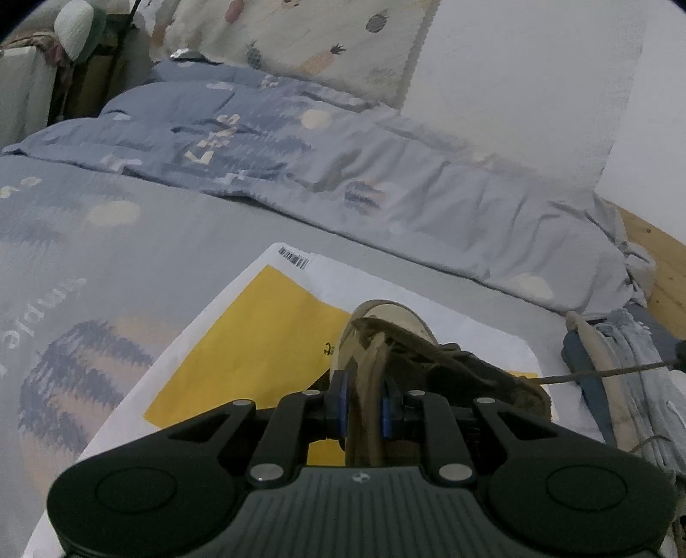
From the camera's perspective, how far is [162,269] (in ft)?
0.87

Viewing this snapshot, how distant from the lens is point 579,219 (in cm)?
83.6

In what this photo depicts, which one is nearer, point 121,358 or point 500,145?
point 121,358

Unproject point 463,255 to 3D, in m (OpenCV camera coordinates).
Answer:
(0.213, -0.095, 0.639)

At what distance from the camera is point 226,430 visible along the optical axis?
0.239 feet

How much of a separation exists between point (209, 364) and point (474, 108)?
1.30m

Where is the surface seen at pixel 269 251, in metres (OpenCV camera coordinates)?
(-0.094, -0.052, 0.319)

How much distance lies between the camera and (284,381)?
0.21 m

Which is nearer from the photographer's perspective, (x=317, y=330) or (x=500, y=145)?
(x=317, y=330)

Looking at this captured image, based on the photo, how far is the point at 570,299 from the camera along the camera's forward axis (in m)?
0.67

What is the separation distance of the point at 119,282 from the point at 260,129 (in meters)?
0.60

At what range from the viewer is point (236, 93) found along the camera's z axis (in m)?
0.74

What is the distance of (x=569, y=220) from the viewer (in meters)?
0.80

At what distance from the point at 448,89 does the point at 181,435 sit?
1329mm

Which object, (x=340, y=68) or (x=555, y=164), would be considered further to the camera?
(x=555, y=164)

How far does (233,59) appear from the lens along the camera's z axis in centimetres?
90.2

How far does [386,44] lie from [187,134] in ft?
2.67
